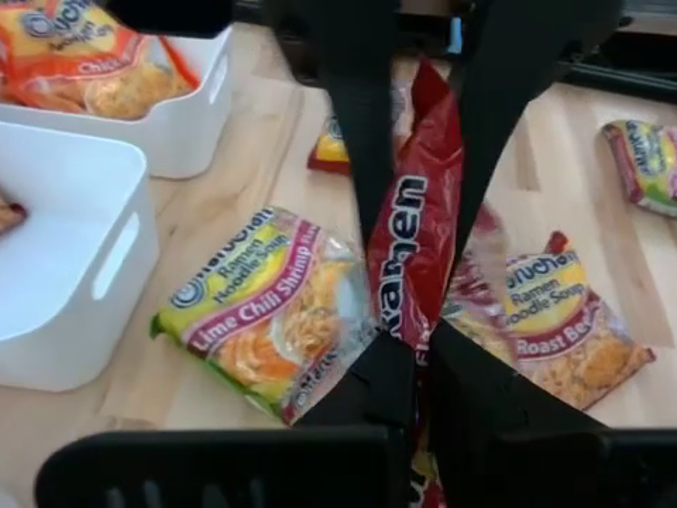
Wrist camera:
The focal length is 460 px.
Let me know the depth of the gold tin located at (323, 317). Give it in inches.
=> No gold tin in this image.
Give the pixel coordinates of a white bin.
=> (24, 263)
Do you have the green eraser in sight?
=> No.
